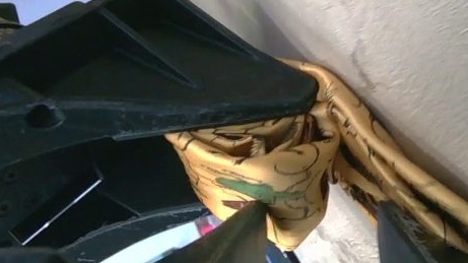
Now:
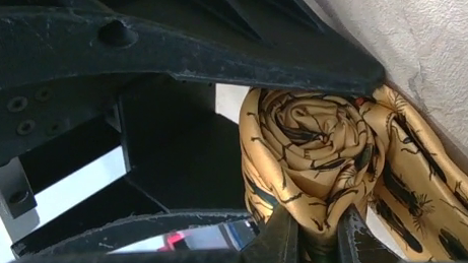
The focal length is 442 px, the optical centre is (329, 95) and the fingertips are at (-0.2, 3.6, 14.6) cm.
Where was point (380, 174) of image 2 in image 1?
[335, 154]
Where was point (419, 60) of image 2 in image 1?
[356, 33]
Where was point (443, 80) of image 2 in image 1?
[379, 52]
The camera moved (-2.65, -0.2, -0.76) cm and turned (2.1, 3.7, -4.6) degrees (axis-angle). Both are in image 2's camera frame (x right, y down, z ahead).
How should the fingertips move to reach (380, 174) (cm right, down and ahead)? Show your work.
Match in image 1: (335, 154)
Lens distortion: small
Without the rotation = (335, 154) rotated by (-2.1, -3.7, 4.6) degrees = (301, 170)
Shift in x = 301 - 380 = -79 px
Pixels from centre = 301 - 329 = -28 px
Depth = (focal length × move right - pixels from centre × move ahead) / shift = (442 × (-2.65) - (-28) × (-0.76)) / (-79) = (-1171.3 - 21.28) / (-79) = -1192.58 / (-79) = 15.1 cm
Right of the camera = (x - centre x) × depth / focal length = (380 - 329) × 15.1 / 442 = 1.7 cm
Down from the camera = (y - centre y) × depth / focal length = (174 - 95) × 15.1 / 442 = 2.7 cm
Offset = (right, down, depth) - fingertips = (1.7, 2.7, 15.1) - (-0.2, 3.6, 14.6) = (1.9, -0.9, 0.5) cm
Between the fingers? maybe
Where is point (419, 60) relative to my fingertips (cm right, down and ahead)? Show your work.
Match in image 1: (356, 33)
Lens distortion: small
Without the rotation = (356, 33) rotated by (-2.1, -3.7, 4.6) degrees = (332, 51)
Shift in x = 332 - 419 = -87 px
Pixels from centre = 332 - 329 = 3 px
Depth = (focal length × move right - pixels from centre × move ahead) / shift = (442 × (-2.65) - 3 × (-0.76)) / (-87) = (-1171.3 - (-2.28)) / (-87) = -1169.02 / (-87) = 13.4 cm
Right of the camera = (x - centre x) × depth / focal length = (419 - 329) × 13.4 / 442 = 2.7 cm
Down from the camera = (y - centre y) × depth / focal length = (60 - 95) × 13.4 / 442 = -1.1 cm
Offset = (right, down, depth) - fingertips = (2.7, -1.1, 13.4) - (-0.2, 3.6, 14.6) = (2.9, -4.7, -1.2) cm
Between the fingers? no
